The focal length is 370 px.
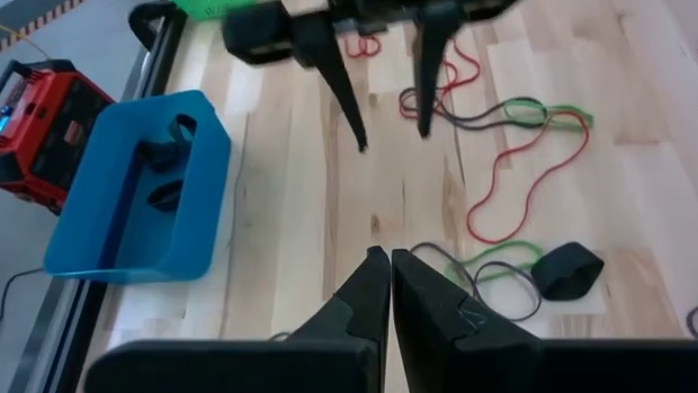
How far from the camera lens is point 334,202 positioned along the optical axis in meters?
0.352

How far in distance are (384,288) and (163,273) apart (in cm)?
28.1

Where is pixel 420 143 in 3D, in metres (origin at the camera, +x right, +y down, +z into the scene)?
(0.070, -0.052, 0.358)

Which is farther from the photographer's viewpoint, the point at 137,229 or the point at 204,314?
the point at 137,229

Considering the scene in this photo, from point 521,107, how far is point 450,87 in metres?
0.073

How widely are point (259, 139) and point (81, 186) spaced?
177 millimetres

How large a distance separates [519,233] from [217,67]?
41.2cm

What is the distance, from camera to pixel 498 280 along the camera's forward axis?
0.940 feet

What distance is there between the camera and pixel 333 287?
316mm

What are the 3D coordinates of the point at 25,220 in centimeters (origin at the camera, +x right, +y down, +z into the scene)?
(-143.4, 10.5, 163.0)

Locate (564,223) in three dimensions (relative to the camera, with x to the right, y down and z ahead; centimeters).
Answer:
(17.7, 2.2, 29.4)

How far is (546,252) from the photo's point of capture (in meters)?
0.287

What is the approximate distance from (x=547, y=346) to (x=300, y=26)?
8.86 inches

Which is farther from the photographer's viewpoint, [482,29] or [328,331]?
[482,29]

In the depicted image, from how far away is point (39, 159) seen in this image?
1322 millimetres

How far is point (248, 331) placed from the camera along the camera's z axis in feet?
1.037

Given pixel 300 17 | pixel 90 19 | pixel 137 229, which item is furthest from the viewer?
pixel 90 19

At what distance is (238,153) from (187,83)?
15.1cm

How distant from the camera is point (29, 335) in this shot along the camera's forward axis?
1.366m

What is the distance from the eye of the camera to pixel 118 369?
0.117 ft

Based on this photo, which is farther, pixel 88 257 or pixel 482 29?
pixel 482 29

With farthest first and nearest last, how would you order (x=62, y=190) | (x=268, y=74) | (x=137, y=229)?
(x=62, y=190) → (x=268, y=74) → (x=137, y=229)

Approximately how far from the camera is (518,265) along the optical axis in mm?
288
